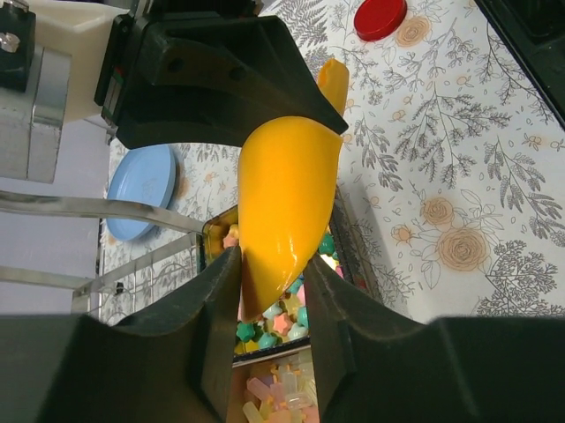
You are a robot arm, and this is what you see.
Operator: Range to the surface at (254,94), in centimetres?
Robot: 18.2 cm
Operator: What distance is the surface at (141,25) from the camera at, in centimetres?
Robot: 13.8 cm
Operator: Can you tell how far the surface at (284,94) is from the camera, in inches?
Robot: 7.4 in
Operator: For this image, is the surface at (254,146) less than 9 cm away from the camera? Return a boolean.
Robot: false
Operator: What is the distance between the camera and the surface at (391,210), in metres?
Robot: 0.353 m
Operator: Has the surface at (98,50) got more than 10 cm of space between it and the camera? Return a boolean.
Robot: true
